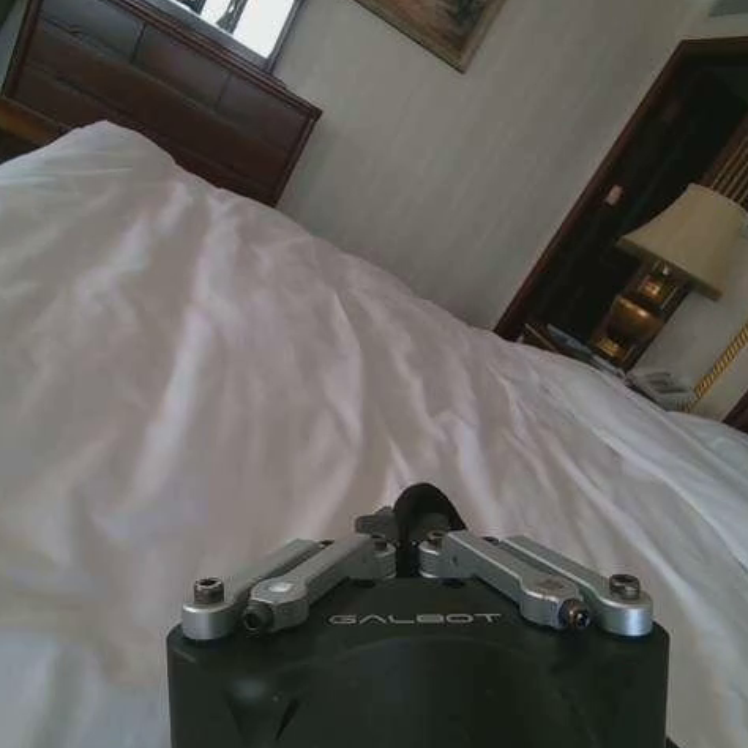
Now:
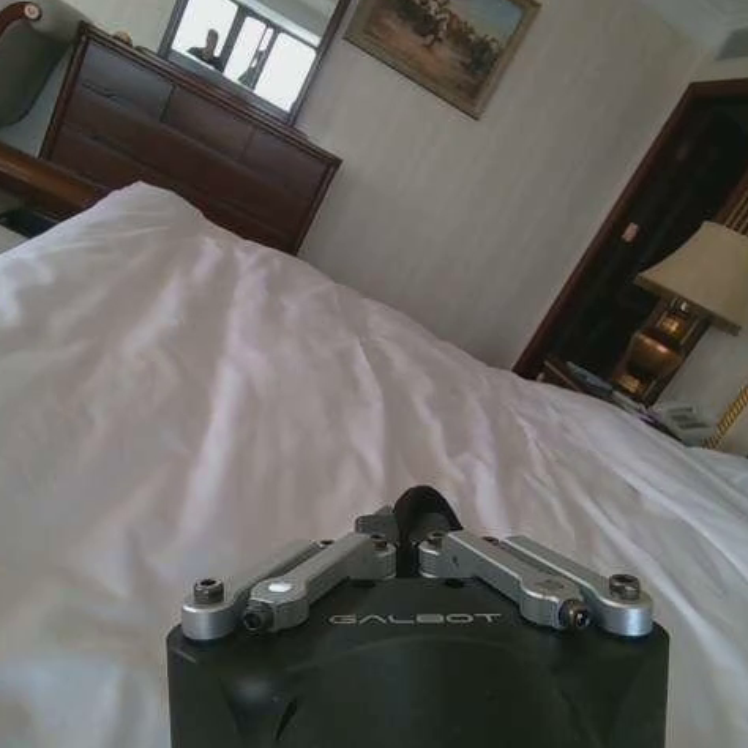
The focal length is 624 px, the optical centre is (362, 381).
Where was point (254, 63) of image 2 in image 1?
[232, 8]
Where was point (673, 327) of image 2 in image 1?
[654, 291]
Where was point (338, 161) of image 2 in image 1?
[318, 112]
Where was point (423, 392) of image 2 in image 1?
[403, 349]
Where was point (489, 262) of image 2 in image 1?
[471, 223]
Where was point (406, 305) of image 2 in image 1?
[386, 265]
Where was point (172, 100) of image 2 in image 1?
[143, 40]
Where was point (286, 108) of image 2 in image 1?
[264, 54]
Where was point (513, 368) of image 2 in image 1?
[494, 329]
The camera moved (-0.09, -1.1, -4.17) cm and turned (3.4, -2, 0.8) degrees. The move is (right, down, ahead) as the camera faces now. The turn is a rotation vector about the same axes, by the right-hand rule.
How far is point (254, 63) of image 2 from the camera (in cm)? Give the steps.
Same point in image 1: (232, 8)
Lens distortion: small
With the camera's turn undone = (232, 8) rotated by (-3.4, 2, -0.8) degrees = (254, 60)
Shift in y = 60 − 63 = -3 px, too small to triangulate
Depth ≈ 292.0 cm
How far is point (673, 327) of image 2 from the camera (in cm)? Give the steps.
Same point in image 1: (654, 291)
Lens distortion: small
With the camera's turn undone = (654, 291) rotated by (-3.4, 2, -0.8) degrees = (678, 323)
Shift in x = 678 − 673 = 5 px, too small to triangulate
Depth ≈ 239.8 cm
